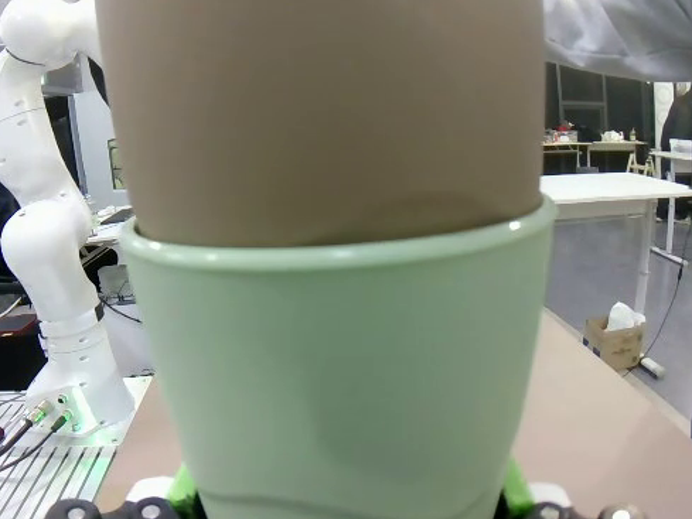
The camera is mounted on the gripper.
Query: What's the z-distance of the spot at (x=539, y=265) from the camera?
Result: 2.9 inches
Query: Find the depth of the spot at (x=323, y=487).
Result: 2.9 inches
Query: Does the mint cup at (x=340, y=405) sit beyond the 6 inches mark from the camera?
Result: No
